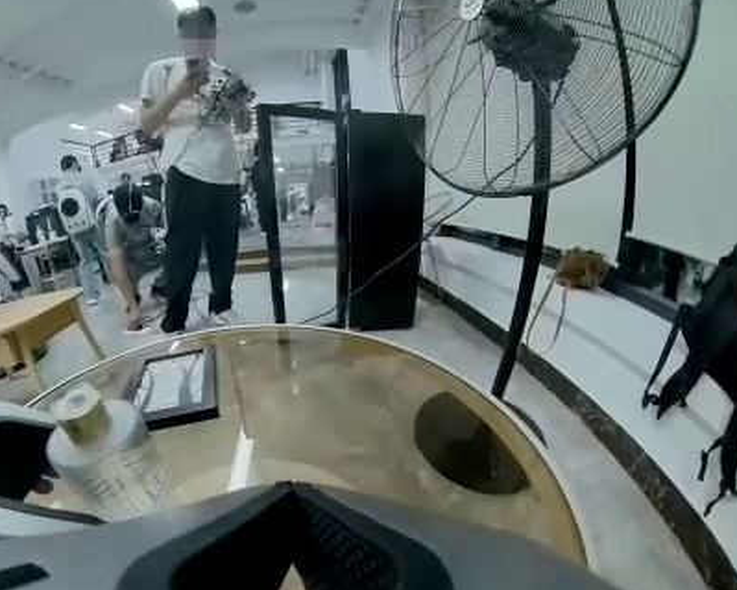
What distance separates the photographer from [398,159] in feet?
4.27

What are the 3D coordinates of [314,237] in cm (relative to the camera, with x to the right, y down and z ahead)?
(-24.3, -27.3, 130.4)

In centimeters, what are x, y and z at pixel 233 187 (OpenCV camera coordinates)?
(-66.4, -58.0, 131.6)

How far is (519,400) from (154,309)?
2415 mm

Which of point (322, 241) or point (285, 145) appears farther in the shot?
point (322, 241)

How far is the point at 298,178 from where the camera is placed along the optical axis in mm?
1160

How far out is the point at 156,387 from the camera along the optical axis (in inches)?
9.57

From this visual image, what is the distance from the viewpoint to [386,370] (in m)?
0.36

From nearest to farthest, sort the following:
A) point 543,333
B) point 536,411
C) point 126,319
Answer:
point 536,411 < point 543,333 < point 126,319

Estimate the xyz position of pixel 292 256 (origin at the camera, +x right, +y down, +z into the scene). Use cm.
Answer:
(-33.4, -18.2, 123.7)

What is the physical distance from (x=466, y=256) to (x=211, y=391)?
174.4cm

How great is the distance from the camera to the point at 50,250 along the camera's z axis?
2510 millimetres

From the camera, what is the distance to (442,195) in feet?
7.01

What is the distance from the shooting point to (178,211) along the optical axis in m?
1.13

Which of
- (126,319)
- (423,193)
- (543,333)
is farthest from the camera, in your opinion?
(126,319)

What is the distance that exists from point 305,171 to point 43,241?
4.53m

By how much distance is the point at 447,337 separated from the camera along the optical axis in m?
1.55

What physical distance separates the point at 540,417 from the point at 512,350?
0.44m

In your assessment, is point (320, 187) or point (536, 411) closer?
point (536, 411)

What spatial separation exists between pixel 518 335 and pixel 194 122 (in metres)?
1.50

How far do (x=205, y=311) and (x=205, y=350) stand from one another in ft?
5.50

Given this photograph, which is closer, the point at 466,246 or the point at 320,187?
the point at 320,187

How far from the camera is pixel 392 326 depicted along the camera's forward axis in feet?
5.21
